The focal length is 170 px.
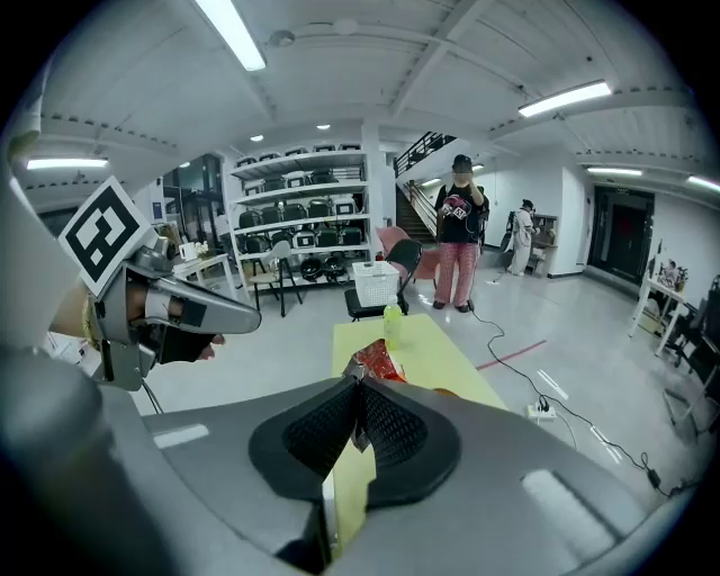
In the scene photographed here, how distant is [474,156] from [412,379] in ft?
19.236

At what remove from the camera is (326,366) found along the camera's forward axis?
3.752ft

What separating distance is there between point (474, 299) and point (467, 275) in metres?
0.562

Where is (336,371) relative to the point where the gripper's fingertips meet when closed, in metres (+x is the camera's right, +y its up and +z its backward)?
(-0.077, -0.228, -0.456)

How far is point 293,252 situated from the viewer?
222.5 centimetres

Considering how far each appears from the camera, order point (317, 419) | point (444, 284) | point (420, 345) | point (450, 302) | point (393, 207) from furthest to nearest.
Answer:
1. point (393, 207)
2. point (450, 302)
3. point (444, 284)
4. point (420, 345)
5. point (317, 419)

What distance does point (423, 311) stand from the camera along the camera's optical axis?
1.762m

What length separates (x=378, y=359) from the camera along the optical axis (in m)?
0.119

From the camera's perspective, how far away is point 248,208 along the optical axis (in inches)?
90.96

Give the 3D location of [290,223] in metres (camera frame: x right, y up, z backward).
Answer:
(-0.916, 0.897, -2.041)

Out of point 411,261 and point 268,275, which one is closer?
point 411,261

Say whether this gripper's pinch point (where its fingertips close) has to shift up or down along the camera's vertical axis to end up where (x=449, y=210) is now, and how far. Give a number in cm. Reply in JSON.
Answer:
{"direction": "up", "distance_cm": 74.3}

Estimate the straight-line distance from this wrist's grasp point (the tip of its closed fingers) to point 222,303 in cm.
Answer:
12.1

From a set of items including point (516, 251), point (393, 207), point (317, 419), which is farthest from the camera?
point (393, 207)

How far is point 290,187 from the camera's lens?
1972 mm

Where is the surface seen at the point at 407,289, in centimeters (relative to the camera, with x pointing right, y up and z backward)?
(65.5, 3.1, -232.9)

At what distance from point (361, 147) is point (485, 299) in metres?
2.687

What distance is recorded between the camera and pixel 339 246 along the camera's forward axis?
2.275 meters

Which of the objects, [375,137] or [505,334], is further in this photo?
[375,137]

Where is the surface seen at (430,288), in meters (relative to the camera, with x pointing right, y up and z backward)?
(0.982, 0.047, -2.308)

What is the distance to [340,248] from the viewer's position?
227.4 centimetres

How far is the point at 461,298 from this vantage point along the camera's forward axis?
164.0 centimetres

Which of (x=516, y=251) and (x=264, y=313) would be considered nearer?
(x=264, y=313)

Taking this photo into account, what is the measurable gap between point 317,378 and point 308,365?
0.150 meters

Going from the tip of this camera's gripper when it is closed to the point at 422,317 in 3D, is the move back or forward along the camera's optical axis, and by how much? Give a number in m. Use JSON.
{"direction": "forward", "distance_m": 0.736}

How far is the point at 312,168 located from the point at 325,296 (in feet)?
6.384

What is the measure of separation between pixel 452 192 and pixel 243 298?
2932 millimetres
